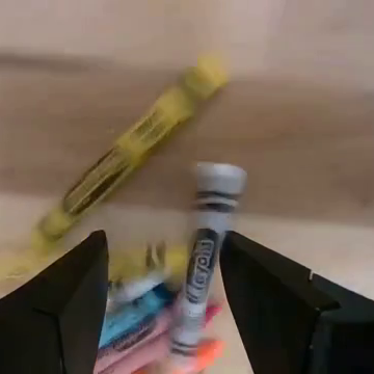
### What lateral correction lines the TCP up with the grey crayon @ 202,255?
Right by 1.2 centimetres.

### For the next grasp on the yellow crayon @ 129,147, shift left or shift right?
Left.

